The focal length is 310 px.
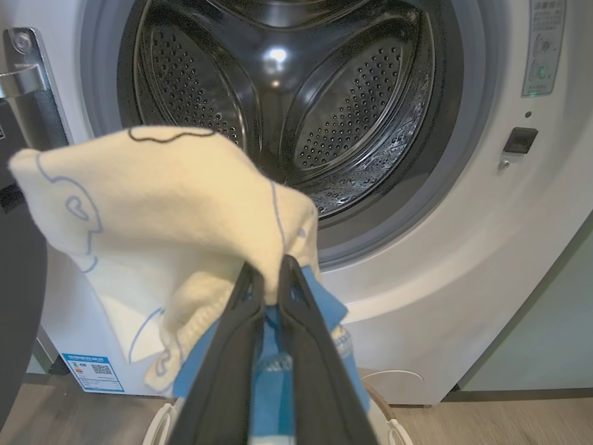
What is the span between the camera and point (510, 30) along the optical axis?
0.227 metres

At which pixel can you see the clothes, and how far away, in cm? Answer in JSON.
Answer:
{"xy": [152, 198], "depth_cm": 9.1}

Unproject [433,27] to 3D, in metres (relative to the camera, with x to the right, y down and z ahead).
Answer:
(0.109, -0.157, 0.252)

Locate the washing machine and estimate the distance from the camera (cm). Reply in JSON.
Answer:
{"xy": [472, 250], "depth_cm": 34.3}

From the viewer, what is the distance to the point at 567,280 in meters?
0.368

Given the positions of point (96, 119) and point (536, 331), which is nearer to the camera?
point (96, 119)

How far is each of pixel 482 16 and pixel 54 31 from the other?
1.012 feet

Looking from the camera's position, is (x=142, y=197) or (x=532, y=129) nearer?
(x=142, y=197)

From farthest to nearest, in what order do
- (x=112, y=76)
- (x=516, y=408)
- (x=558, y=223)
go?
(x=516, y=408) → (x=558, y=223) → (x=112, y=76)

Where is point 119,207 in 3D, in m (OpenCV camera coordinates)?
(-0.056, -0.005, 0.093)

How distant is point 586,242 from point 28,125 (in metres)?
0.536

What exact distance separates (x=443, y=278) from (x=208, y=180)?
0.339 metres

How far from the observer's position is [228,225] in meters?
0.091

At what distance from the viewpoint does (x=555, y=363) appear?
484 mm

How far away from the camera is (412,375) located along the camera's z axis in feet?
1.572

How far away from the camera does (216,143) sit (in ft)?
0.305

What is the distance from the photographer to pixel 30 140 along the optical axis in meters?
0.231

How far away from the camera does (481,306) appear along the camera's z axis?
387mm

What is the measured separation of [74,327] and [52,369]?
15.0cm
